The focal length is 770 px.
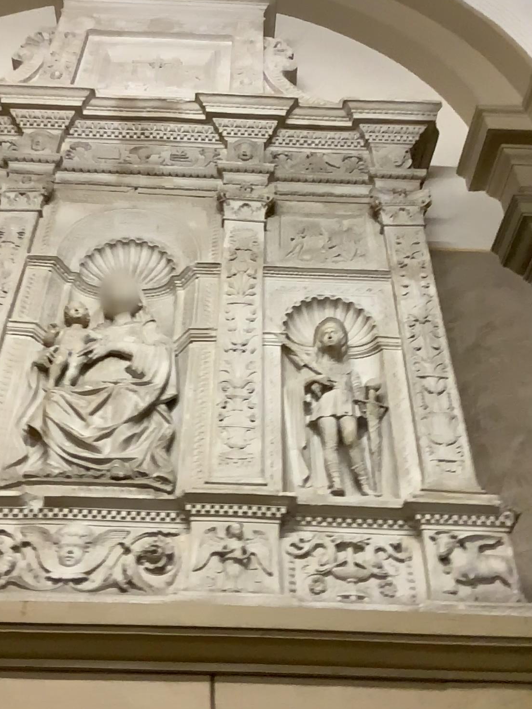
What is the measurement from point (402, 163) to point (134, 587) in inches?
78.7

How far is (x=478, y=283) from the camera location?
2.87m

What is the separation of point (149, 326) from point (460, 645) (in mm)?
1313

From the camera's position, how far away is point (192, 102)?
10.2ft

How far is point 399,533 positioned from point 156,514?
61 cm

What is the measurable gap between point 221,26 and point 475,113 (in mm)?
1238

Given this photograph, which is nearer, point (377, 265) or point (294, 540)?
point (294, 540)

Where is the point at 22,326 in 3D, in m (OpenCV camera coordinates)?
(-0.75, -0.09, 2.38)

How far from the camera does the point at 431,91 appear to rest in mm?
3553

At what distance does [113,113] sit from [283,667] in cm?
223

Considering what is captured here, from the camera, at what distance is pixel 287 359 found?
7.80ft

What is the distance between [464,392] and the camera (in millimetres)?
2528

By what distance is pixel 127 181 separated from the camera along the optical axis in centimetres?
287

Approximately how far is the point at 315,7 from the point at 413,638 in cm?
332

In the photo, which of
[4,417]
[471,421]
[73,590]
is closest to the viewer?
[73,590]

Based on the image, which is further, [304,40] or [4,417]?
[304,40]

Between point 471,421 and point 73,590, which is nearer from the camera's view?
point 73,590

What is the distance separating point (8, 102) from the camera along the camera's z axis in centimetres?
300

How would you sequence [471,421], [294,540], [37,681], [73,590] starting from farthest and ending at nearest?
[471,421]
[294,540]
[73,590]
[37,681]

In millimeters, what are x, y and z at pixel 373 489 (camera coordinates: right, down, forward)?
(296, 371, 2127)

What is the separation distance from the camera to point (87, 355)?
2315 mm

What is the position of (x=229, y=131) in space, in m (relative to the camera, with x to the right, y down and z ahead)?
(-0.15, -0.88, 3.05)

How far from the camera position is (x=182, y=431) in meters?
2.14
